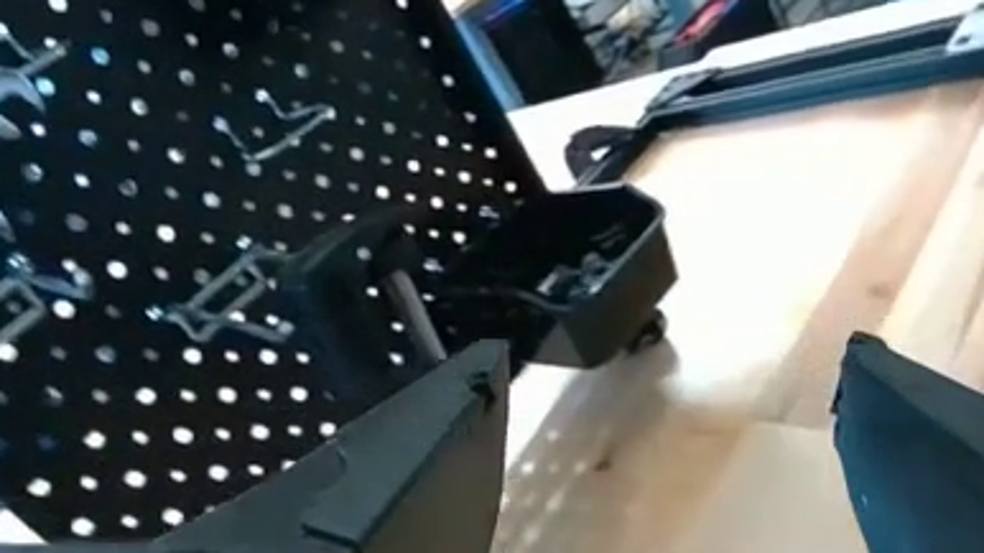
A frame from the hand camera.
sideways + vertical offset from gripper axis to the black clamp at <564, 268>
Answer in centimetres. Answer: left 3.7, down 13.3
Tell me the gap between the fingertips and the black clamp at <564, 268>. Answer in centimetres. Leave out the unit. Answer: 38.7
